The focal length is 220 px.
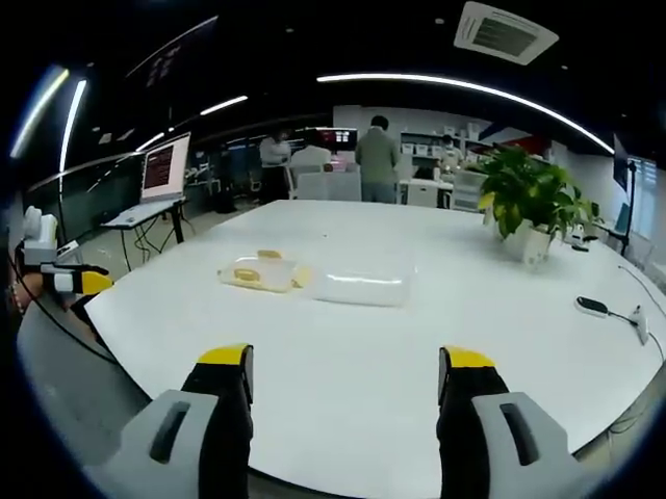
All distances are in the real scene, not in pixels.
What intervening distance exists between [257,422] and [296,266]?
1.119 feet

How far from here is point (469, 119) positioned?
172.19 inches

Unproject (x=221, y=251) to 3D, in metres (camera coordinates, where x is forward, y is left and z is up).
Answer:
(0.560, 0.340, 0.005)

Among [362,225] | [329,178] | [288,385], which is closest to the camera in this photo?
[288,385]

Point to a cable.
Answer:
(617, 315)

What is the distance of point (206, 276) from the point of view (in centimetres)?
43.0

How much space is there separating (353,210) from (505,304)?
783mm

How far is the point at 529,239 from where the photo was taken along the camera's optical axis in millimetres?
420

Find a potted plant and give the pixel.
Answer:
(529, 203)

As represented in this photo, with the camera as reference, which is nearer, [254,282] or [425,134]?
[254,282]

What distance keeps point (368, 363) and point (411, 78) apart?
481.1 centimetres

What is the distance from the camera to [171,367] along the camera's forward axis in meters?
0.20

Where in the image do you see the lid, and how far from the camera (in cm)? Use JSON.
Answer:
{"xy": [363, 286], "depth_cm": 40.2}

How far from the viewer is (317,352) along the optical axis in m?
0.26

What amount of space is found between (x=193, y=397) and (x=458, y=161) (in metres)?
5.07

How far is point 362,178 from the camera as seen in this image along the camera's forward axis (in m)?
2.60

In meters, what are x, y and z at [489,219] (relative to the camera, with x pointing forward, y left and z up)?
(0.750, -0.612, 0.135)

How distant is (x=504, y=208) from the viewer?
454 millimetres

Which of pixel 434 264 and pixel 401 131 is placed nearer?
pixel 434 264

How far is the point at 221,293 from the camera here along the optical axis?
0.37m

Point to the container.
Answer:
(260, 272)
